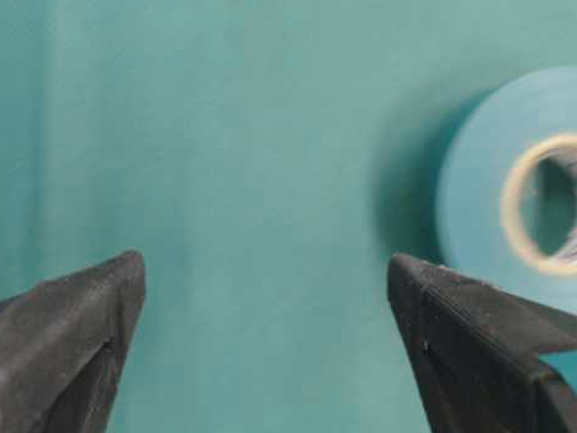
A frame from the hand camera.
1. Please report the distance between the lens and the spot at pixel (x=234, y=67).
1) 8.3 inches
2) 12.4 inches
1)
2. Would you say the spot at pixel (x=117, y=244) is behind the spot at pixel (x=568, y=400), depth-wise, from the camera's view?
1) No
2) Yes
2)
3. Looking at this photo, what's the depth of the spot at pixel (x=550, y=135)?
1) 4.9 inches
2) 8.3 inches
2)
4. Calculate the distance from the spot at pixel (x=386, y=237) to the spot at pixel (x=117, y=244).
1) 1.5 inches
2) 5.6 inches
3) 2.9 inches
3)
5. I'm wondering how far the spot at pixel (x=186, y=37) is from the spot at pixel (x=281, y=125).
1) 1.3 inches
2) 2.2 inches
1)
6. The spot at pixel (x=386, y=237) — depth?
1) 90.1 inches
2) 18.9 inches
3) 8.6 inches
4) 41.2 inches
3)
7. Is the camera more than 5 inches away from the spot at pixel (x=186, y=37)?
1) Yes
2) No
1)
8. Please tell me the depth of the spot at pixel (x=281, y=125) as seen from the camera.
1) 8.4 inches
2) 5.4 inches
1)
